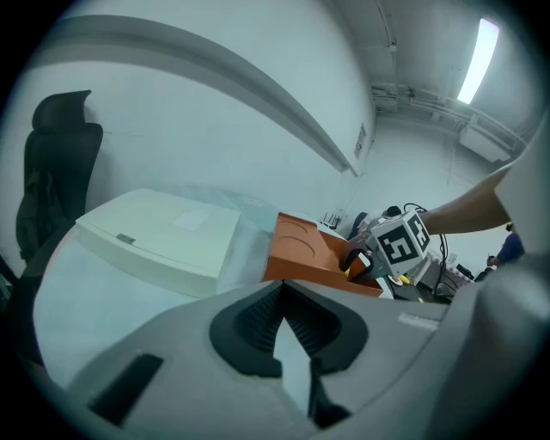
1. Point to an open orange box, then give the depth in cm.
[301, 250], 23.8 centimetres
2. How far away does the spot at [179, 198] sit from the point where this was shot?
Its depth is about 30.7 centimetres.
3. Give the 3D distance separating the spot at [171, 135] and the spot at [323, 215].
The distance is about 221.6 centimetres.
